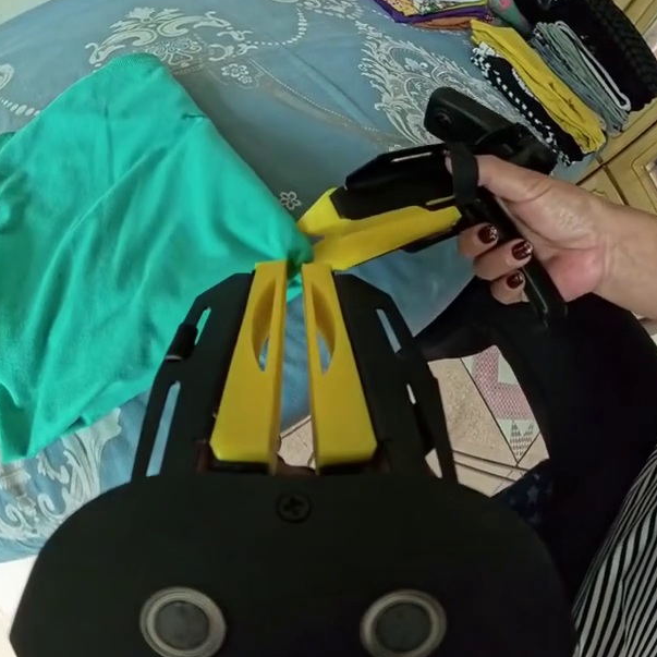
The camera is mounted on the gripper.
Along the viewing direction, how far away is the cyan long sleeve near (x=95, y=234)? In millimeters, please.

290 millimeters

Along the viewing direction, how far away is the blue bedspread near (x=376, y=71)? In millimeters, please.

564 millimeters

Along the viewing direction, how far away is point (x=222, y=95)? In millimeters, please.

437 millimeters

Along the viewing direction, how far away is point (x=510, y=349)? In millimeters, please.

551 millimeters

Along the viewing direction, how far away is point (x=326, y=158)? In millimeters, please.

463 millimeters

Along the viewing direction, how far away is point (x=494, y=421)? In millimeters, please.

1397 millimeters

